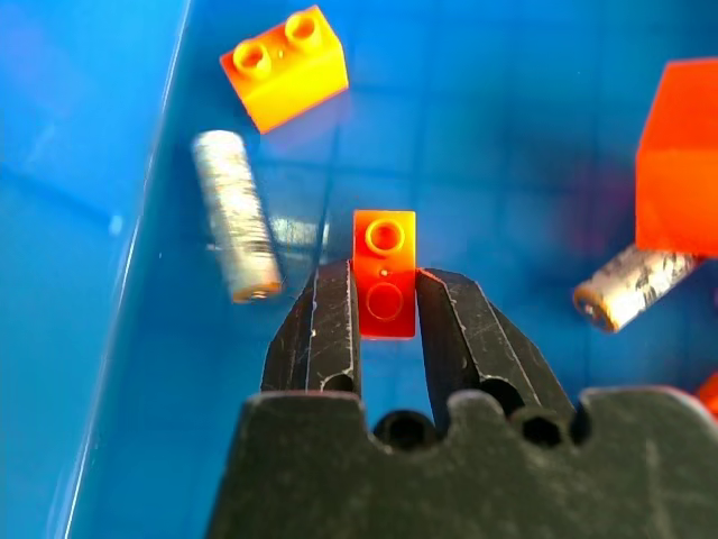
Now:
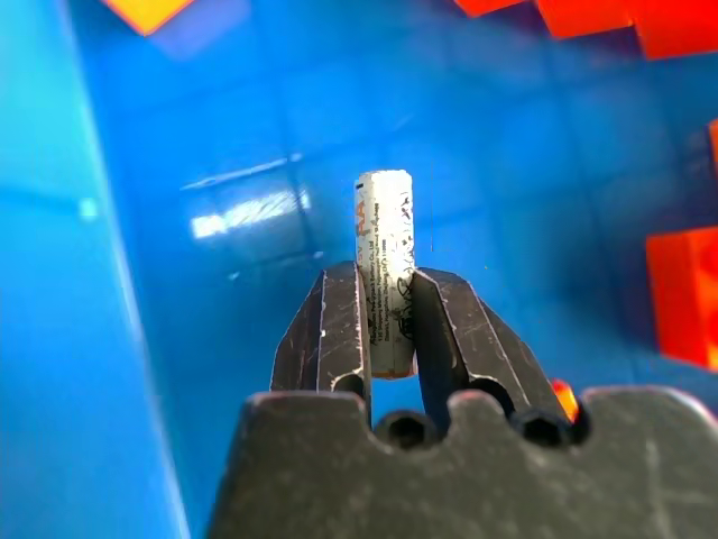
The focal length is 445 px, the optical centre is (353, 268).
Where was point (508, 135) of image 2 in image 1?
hidden
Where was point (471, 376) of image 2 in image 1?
on the gripper
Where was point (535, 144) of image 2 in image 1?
hidden
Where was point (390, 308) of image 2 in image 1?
moved
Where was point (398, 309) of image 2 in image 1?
moved
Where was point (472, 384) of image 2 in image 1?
on the gripper
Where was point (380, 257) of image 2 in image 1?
moved
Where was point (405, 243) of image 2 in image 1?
moved
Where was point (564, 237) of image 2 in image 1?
hidden
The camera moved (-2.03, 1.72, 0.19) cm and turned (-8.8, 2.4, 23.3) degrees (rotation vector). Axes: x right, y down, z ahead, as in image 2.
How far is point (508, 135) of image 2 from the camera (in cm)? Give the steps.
Same point in image 1: hidden, so can't triangulate
Estimated depth ≈ 14.9 cm
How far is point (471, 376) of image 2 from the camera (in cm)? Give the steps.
Same point in image 1: it moves with the camera, so can't triangulate
Estimated depth ≈ 6.5 cm
